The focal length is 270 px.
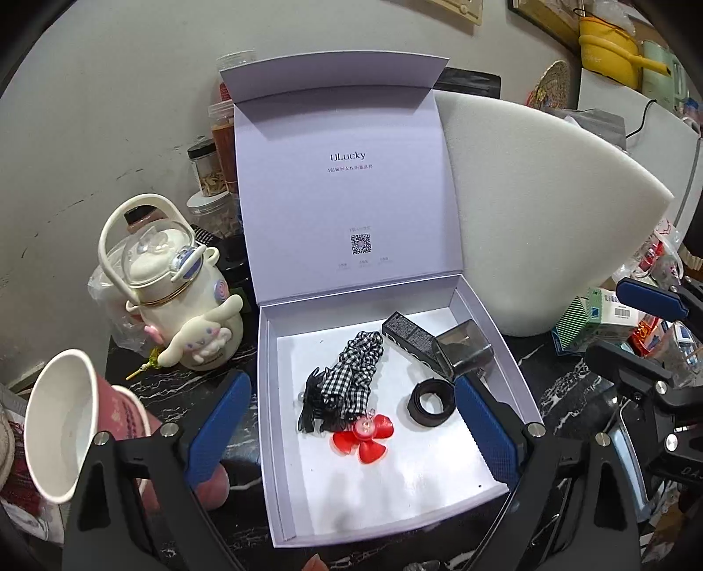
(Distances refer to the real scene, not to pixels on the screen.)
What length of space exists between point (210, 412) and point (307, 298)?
193 mm

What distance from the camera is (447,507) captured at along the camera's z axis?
17.0 centimetres

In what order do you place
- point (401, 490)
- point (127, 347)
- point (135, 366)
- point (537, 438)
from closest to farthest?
point (537, 438), point (401, 490), point (127, 347), point (135, 366)

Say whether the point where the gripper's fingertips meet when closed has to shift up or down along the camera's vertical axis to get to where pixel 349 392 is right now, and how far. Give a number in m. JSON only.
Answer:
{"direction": "down", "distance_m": 0.050}

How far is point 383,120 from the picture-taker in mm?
237

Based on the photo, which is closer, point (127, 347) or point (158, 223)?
point (158, 223)

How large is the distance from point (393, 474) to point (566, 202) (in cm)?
28.8

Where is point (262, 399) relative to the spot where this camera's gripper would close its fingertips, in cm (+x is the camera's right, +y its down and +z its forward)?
(-7.1, 4.9, 7.0)

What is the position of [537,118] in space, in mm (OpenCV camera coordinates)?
(160, -153, 150)

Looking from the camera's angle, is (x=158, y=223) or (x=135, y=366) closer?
(x=158, y=223)

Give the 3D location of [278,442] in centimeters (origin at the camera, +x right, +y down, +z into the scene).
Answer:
(-6.3, 12.8, 20.7)

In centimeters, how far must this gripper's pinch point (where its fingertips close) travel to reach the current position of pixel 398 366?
15.4

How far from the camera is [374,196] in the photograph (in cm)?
25.3

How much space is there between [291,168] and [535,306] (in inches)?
11.79

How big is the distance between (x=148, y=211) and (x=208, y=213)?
10.6 centimetres

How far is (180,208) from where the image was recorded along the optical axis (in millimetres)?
370

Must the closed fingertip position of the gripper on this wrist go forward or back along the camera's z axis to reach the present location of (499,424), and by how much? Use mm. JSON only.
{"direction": "back", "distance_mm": 59}

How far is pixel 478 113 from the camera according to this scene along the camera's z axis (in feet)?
0.658

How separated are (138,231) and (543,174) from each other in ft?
1.197

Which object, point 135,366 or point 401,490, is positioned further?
point 135,366

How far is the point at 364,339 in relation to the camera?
259mm

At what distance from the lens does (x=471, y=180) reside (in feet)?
0.792

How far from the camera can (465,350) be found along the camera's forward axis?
8.63 inches

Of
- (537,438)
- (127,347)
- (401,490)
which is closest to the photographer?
(537,438)

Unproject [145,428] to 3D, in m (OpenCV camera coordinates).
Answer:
(-0.112, 0.072, 0.103)

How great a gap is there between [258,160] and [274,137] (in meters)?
0.028

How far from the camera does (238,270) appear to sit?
282 millimetres
